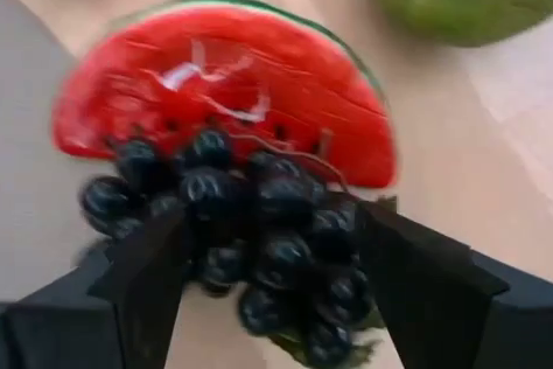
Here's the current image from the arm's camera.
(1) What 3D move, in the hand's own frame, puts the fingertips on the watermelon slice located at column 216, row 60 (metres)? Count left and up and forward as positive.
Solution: [0.017, 0.040, 0.060]
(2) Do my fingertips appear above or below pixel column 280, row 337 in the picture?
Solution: above
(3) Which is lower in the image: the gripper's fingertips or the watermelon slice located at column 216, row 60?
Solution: the gripper's fingertips
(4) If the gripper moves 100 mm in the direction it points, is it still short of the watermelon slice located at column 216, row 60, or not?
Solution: nope
